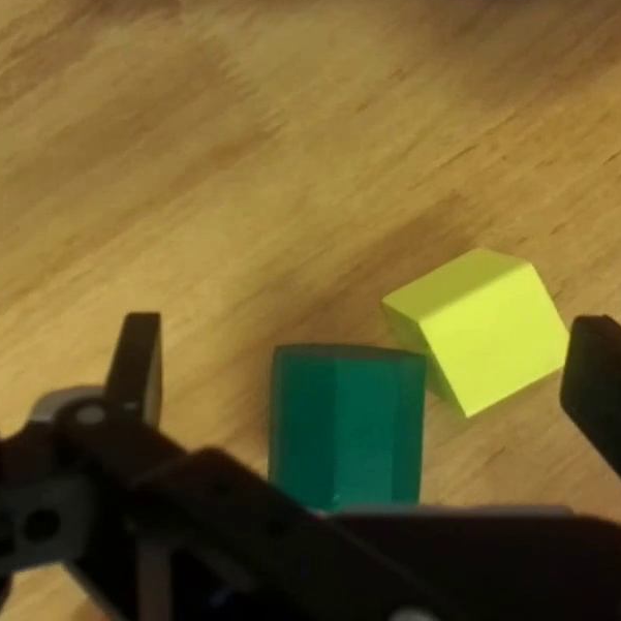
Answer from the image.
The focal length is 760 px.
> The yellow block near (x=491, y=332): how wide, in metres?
0.035 meters
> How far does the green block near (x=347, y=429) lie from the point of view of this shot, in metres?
0.184 meters
